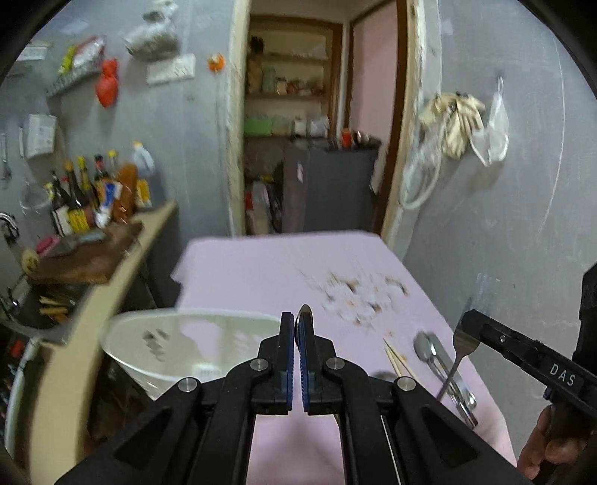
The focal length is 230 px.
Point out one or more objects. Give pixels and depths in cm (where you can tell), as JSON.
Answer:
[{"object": "holder", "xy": [187, 347]}, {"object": "wooden counter", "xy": [117, 297], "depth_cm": 35.4}, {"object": "gold spoon", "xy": [305, 308]}, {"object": "doorway", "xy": [310, 149], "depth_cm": 110.7}, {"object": "grey wall", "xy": [504, 243]}, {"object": "fork", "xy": [461, 354]}]

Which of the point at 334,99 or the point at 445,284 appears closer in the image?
the point at 445,284

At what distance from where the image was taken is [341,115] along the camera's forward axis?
167.8 cm

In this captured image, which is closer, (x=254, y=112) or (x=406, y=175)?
(x=406, y=175)

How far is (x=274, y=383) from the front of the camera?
0.239ft

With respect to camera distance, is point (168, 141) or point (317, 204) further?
point (317, 204)

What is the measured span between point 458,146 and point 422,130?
19.4 cm

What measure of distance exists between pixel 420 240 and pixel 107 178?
53.86 inches

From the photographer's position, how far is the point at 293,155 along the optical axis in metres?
1.326

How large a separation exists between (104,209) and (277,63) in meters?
1.881

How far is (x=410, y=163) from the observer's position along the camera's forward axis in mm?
832

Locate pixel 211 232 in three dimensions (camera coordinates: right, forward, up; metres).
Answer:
(-0.334, 0.875, 0.111)

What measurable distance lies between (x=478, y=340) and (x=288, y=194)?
1522 millimetres

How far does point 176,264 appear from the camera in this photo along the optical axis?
2.976 ft

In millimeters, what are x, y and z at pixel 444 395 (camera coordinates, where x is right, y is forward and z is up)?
(221, 242, -199)

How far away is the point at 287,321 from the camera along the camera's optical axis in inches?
4.41

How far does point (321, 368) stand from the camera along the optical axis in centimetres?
8.0

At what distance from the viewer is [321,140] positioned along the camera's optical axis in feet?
5.450
